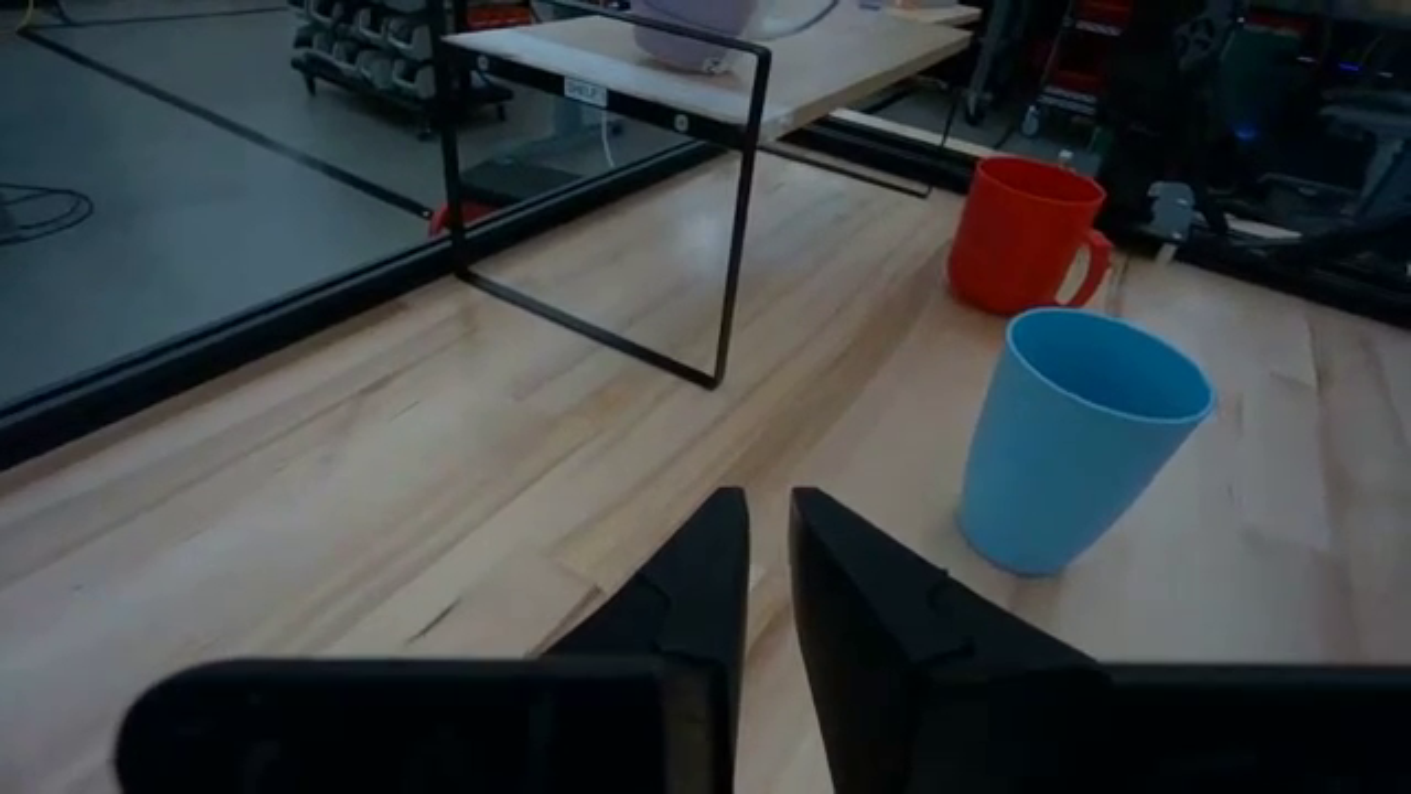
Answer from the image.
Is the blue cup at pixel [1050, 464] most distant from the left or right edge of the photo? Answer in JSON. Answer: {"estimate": "left"}
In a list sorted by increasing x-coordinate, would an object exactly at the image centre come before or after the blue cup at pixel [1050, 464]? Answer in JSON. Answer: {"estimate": "before"}
